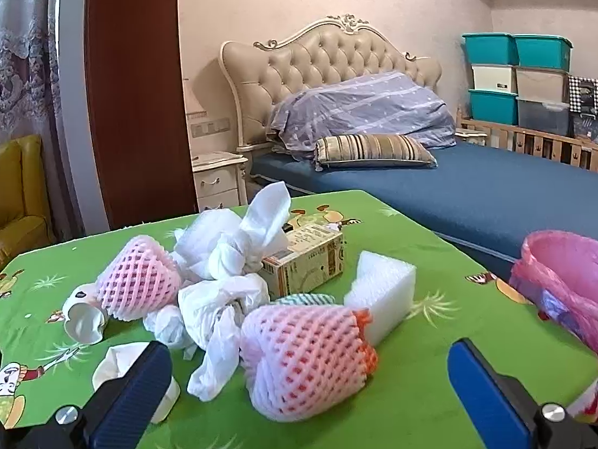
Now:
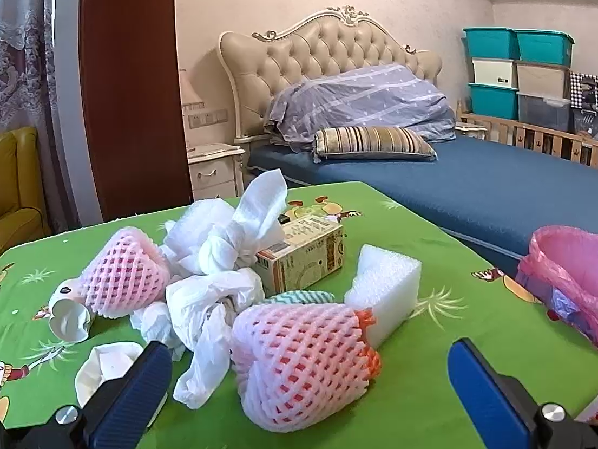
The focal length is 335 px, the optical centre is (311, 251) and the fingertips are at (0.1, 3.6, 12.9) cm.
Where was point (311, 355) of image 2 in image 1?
[313, 350]
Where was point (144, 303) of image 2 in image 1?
[158, 306]
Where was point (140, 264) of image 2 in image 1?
[154, 269]
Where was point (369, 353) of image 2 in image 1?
[367, 350]
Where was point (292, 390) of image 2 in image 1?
[296, 381]
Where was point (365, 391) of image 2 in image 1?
[363, 384]
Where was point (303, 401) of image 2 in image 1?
[307, 391]
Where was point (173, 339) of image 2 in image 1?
[185, 339]
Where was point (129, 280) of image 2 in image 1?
[143, 284]
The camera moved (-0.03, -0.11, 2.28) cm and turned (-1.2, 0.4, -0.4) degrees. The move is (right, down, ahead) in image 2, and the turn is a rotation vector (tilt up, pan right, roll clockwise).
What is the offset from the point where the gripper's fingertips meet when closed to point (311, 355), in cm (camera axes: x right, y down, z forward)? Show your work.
Match in image 1: (313, 350)
Lens distortion: small
With the camera's turn undone = (313, 350) rotated by (1.2, -0.4, 0.4) degrees = (310, 342)
Disparity in y = 342 - 355 = -13 px
Pixels from centre = 342 - 251 = 91 px
Depth = (focal length · move down - pixels from centre · move ahead) / disparity = (335 · (-0.11) - 91 · 2.28) / (-13) = (-36.85 - 207.48) / (-13) = -244.33 / (-13) = 18.8 cm
Right of the camera ≈ 0.0 cm
Down from the camera ≈ 6.1 cm
Offset = (right, down, depth) - fingertips = (0.0, 6.1, 18.8) - (0.1, 3.6, 12.9) = (-0.1, 2.5, 5.9) cm
Between the fingers? no
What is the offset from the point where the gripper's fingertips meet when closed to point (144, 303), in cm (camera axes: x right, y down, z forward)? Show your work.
Match in image 1: (158, 306)
Lens distortion: too large to triangulate
Estimated depth ≈ 27.0 cm
Right of the camera ≈ -14.9 cm
Down from the camera ≈ 4.7 cm
Offset = (right, down, depth) - fingertips = (-14.9, 4.7, 27.0) - (0.1, 3.6, 12.9) = (-15.0, 1.1, 14.1) cm
Between the fingers? no
